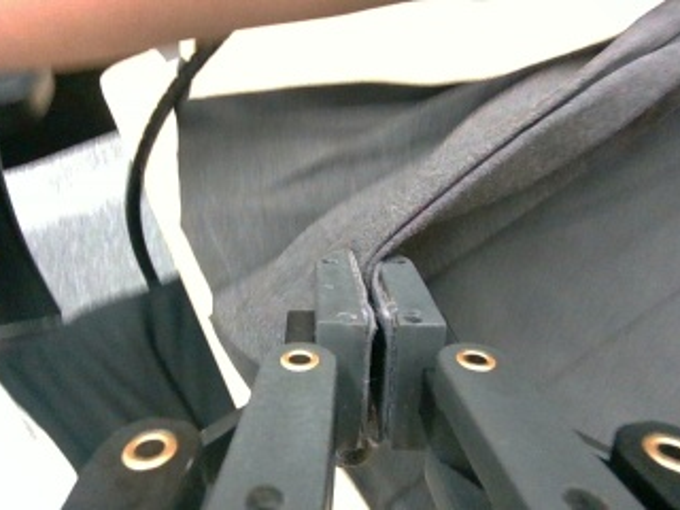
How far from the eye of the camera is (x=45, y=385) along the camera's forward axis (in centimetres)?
22.3

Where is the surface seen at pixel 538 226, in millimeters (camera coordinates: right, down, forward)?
(92, -13, 219)

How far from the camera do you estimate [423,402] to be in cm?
7.8

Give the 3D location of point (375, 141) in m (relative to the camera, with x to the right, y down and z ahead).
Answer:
(0.018, -0.059, 0.240)

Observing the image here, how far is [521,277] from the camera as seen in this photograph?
211mm

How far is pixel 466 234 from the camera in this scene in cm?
21.0

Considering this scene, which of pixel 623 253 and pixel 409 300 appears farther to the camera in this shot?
pixel 623 253

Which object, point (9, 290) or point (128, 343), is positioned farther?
point (9, 290)

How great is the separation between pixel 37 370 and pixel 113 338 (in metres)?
0.041

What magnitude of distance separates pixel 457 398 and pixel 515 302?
6.12 inches

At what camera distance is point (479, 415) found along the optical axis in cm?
5.8

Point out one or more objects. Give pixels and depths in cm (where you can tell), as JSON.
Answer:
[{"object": "cloth", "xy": [613, 264], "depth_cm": 21.2}, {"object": "forearm", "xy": [132, 26]}]

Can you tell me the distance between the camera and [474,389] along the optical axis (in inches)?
2.47

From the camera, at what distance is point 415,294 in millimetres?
88

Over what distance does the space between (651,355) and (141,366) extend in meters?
0.227

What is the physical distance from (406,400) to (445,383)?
0.015m

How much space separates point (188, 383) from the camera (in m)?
0.218
